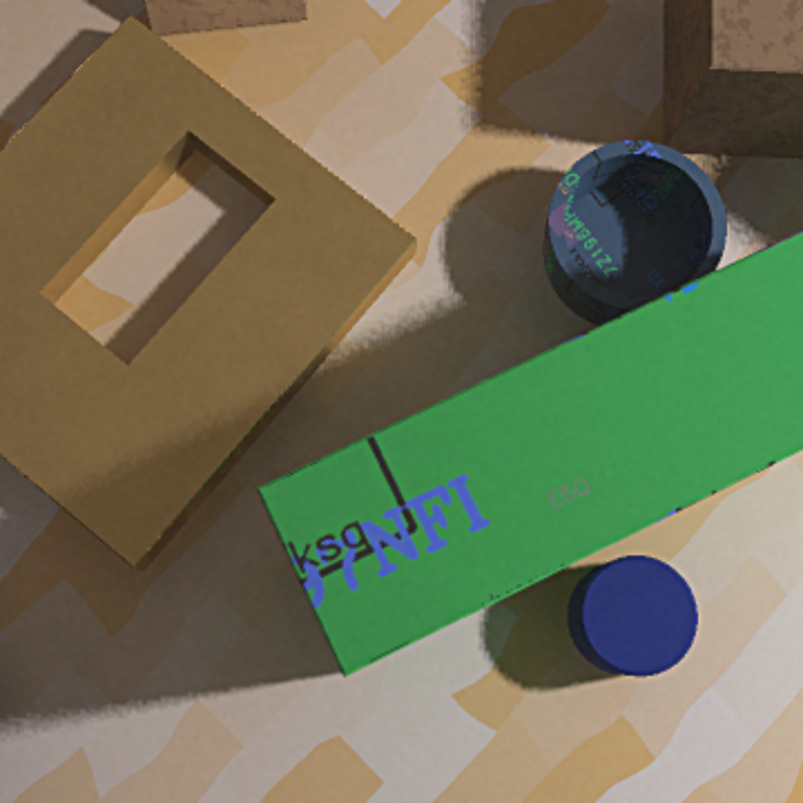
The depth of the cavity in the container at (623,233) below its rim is 23 mm.
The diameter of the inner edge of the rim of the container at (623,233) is 47 mm.
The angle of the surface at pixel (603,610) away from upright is 90°.
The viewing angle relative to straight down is 12°.
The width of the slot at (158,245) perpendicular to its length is 37 mm.
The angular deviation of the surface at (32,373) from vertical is 90°.
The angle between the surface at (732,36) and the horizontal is 0°.
